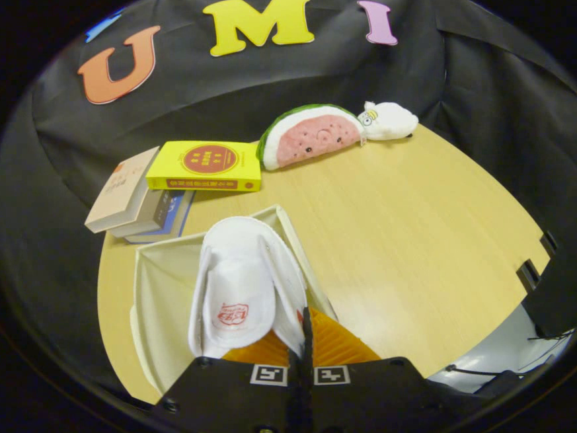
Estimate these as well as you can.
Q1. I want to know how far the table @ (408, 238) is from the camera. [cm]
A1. ~34.7 cm.

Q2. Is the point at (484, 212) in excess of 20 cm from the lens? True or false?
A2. True.

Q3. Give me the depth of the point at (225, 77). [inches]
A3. ~20.4 in.

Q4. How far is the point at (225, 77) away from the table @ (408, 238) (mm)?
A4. ~732 mm.

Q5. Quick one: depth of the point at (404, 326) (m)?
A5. ~0.237 m.

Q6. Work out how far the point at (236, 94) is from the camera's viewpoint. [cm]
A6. ~57.9 cm.

